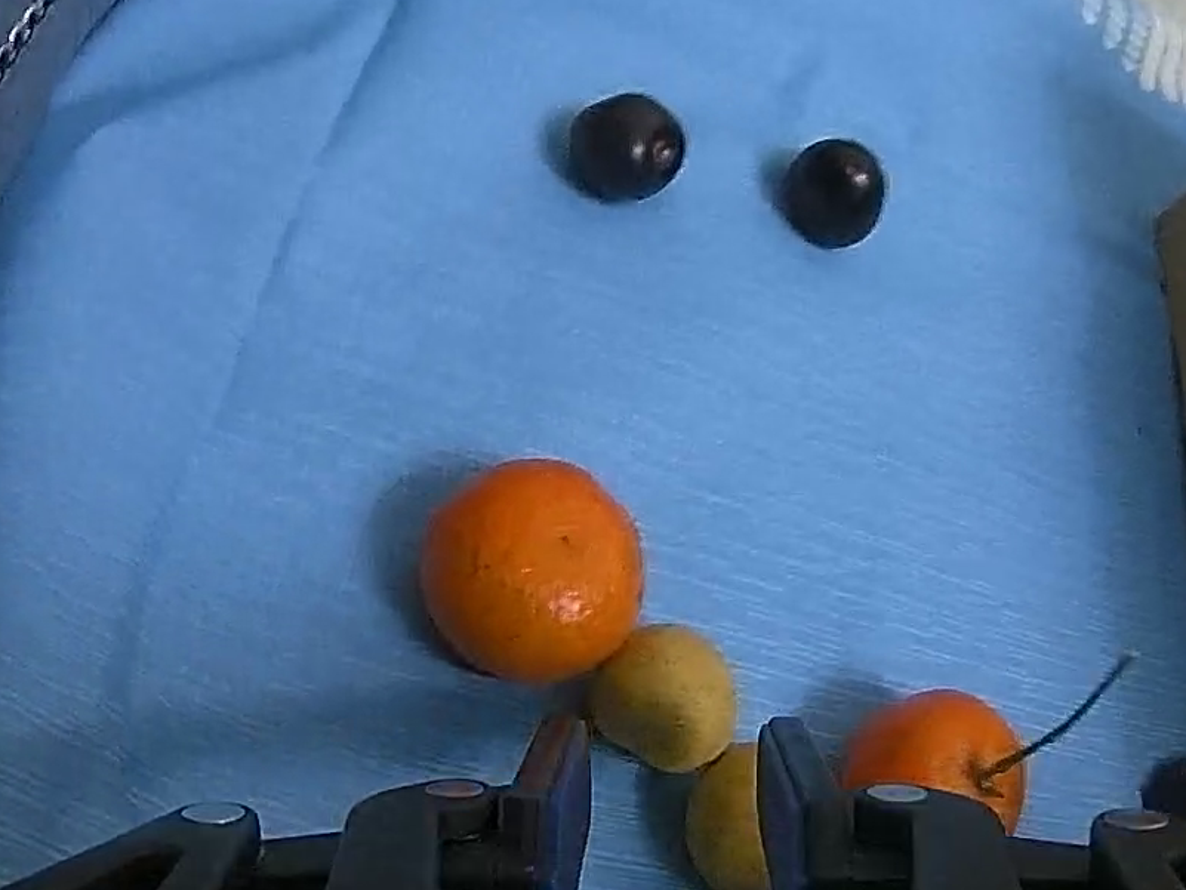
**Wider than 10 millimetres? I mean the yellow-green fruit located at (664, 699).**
yes

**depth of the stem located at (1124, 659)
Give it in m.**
0.273 metres, roughly.

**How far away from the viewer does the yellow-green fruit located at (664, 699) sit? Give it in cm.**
Maybe 18.8 centimetres.

